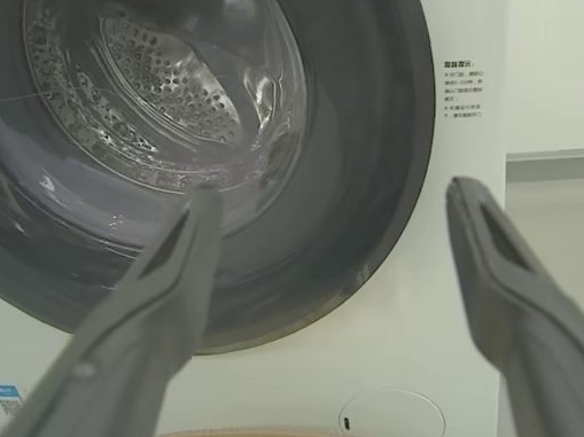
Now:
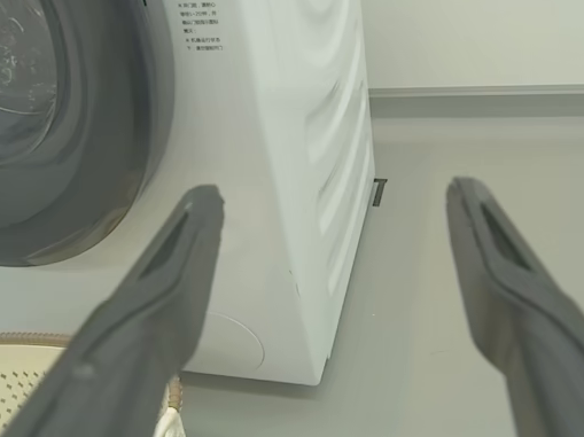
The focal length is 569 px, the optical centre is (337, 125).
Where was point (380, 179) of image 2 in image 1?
hidden
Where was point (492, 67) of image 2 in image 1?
[543, 132]
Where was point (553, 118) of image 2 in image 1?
out of view
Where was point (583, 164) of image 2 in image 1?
out of view
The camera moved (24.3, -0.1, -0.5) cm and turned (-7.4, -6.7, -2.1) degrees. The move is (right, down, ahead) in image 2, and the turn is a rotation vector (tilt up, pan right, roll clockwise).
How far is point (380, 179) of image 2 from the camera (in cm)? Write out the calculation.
Match in image 1: hidden, so can't triangulate
Estimated depth ≈ 98.1 cm
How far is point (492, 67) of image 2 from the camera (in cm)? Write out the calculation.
Match in image 1: (543, 132)
Lens distortion: small
Corrected for the turn = (543, 132) rotated by (7.4, 6.7, 2.1) degrees = (625, 66)
Shift in x = 625 - 492 = 133 px
Pixels from centre = 625 - 337 = 288 px
Depth = (focal length × move right - pixels from centre × move ahead) / shift = (569 × 24.3 - 288 × (-0.5)) / 133 = (13826.7 - (-144)) / 133 = 13970.7 / 133 = 105.0 cm
